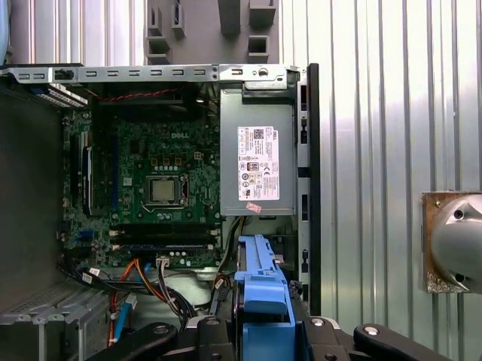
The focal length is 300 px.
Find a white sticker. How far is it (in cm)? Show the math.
Location: (258, 157)
Endpoints: (257, 126), (259, 199)
Size in pixels = √((259 − 257)² + (199 − 126)²) = 73 px
Real size ≈ 7.6 cm
Depth = focal length × real size / size in pixels = 300 × 7.6 / 73 = 31.2 cm
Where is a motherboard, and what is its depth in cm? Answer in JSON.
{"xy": [141, 177], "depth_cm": 45.3}
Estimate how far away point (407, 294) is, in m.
0.469
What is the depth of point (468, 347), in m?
0.468
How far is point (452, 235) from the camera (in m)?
0.429
